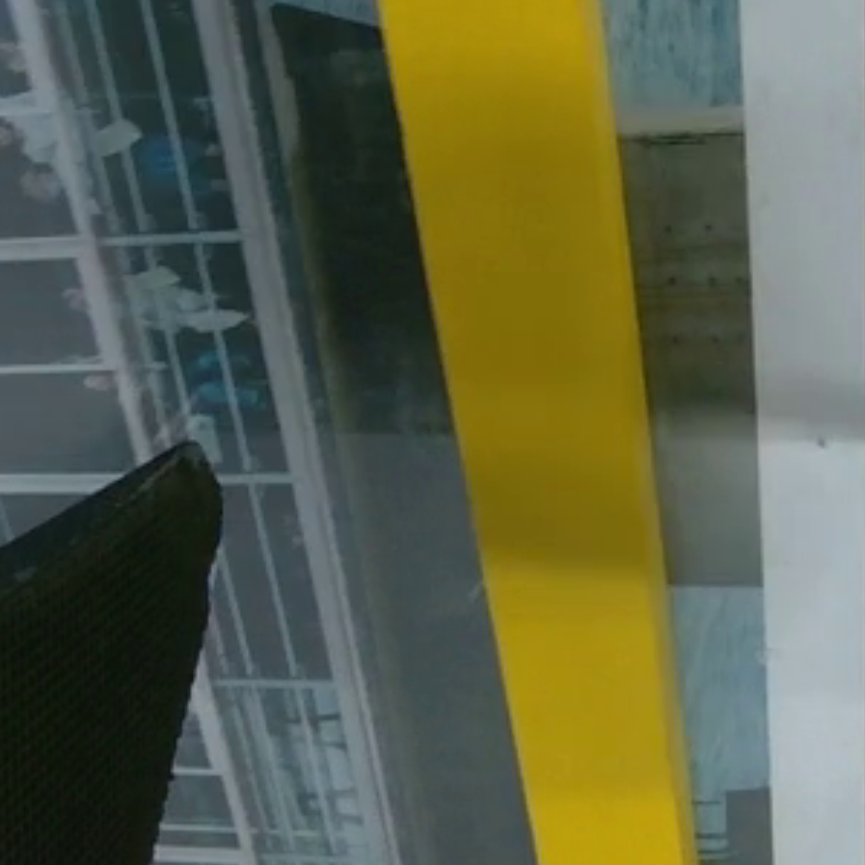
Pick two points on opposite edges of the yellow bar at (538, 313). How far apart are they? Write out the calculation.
True size ≈ 2.4 cm
Edges: (438, 326), (633, 302)
Size in the image = √((633 − 438)² + (326 − 302)²) = 196 px
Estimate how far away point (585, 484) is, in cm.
16.1
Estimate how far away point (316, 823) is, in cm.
20.5
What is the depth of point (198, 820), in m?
0.207
